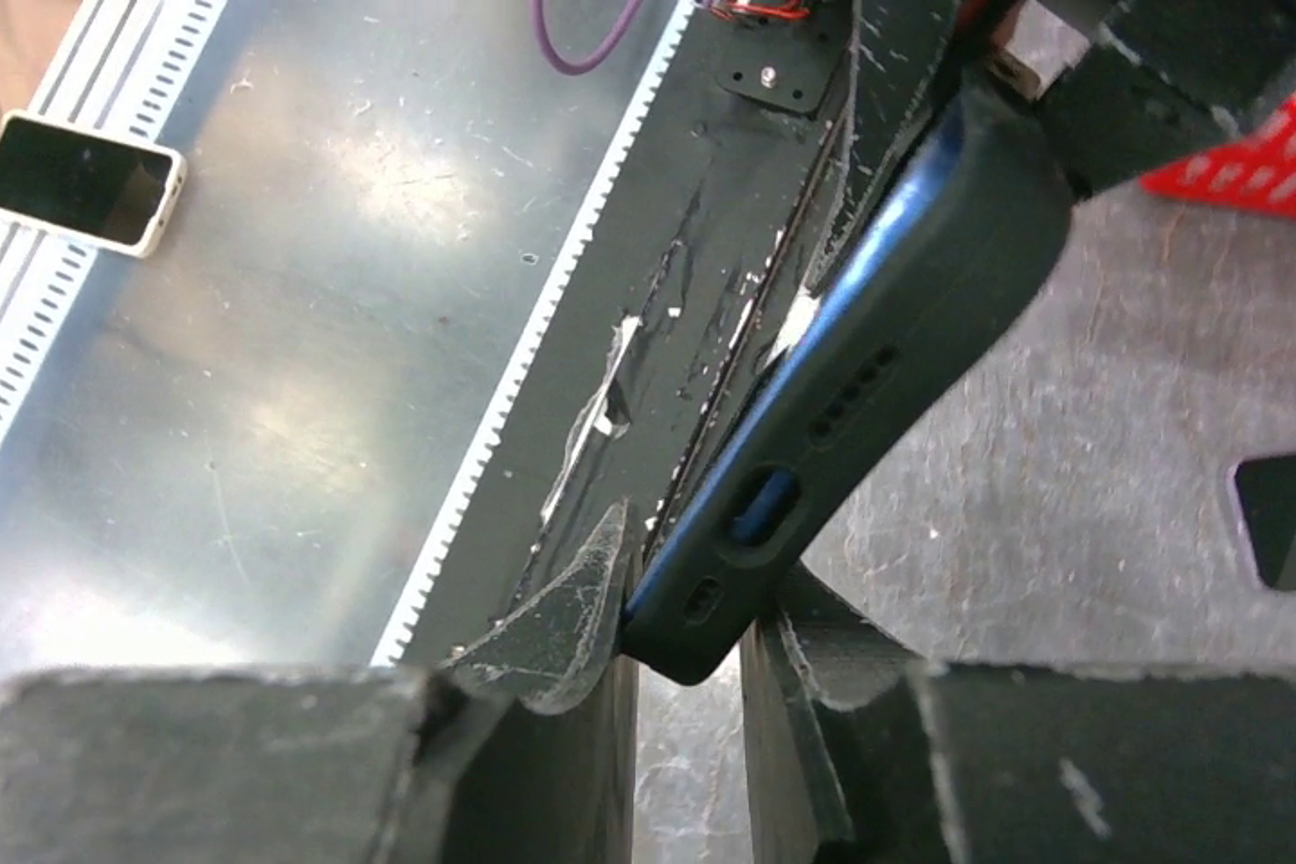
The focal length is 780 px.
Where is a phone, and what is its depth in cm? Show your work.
Location: (83, 184)
Opposite edges: (64, 234), (94, 132)
Size in pixels = sqrt((94 - 64)^2 + (234 - 132)^2) = 106 px
Real size ≈ 7.9 cm
Distance = focal length * real size / size in pixels = 780 * 7.9 / 106 = 58.1 cm
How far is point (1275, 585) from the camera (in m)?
0.39
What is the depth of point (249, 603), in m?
0.49
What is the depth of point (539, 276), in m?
0.49
